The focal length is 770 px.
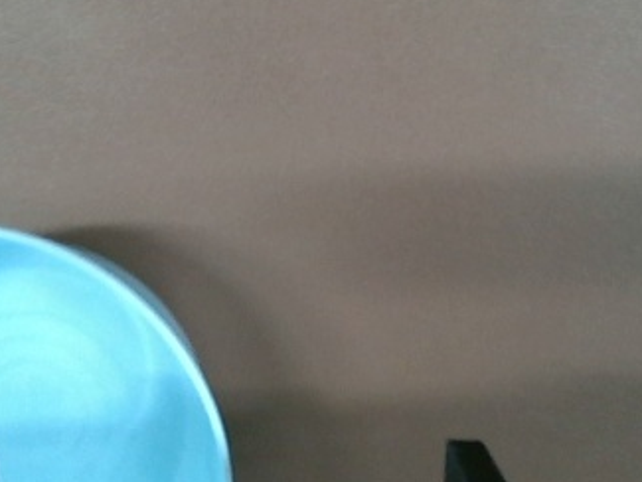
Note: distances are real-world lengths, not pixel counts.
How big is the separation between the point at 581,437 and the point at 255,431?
8.8cm

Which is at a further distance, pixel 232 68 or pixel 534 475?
pixel 534 475

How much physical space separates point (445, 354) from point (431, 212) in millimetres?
38

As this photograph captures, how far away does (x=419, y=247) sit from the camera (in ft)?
0.671

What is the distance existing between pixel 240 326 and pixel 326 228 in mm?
35

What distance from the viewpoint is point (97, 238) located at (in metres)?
0.202

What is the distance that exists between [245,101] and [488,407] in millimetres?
105

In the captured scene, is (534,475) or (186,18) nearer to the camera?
(186,18)

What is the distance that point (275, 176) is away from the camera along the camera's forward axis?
200 mm

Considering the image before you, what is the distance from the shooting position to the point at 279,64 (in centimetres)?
19.6

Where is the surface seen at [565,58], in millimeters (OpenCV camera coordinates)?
(63, -47, 197)

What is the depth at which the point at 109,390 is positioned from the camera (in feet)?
0.674

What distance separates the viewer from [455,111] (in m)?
0.199

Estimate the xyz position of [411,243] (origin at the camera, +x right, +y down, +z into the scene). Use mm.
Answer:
(24, 0, 204)

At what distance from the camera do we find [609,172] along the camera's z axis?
203 mm

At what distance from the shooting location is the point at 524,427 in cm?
21.3

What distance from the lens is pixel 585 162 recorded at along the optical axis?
20.2 centimetres

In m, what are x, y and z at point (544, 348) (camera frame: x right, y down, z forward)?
(0.059, 0.028, 0.210)

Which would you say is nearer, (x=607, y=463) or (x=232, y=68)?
(x=232, y=68)

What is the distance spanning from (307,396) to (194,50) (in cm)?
9.7
